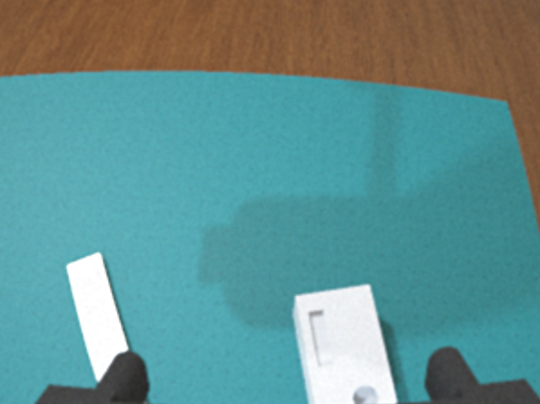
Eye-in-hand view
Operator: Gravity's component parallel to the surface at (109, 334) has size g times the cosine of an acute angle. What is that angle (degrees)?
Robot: 89°.
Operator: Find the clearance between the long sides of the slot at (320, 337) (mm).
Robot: 9 millimeters.
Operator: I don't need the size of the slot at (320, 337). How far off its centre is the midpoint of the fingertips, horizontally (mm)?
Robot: 45 millimeters.
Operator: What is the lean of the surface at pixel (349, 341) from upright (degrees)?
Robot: 90°.
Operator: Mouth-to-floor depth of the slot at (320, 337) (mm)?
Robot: 4 millimeters.
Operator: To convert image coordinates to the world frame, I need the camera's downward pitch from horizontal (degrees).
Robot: 58°.
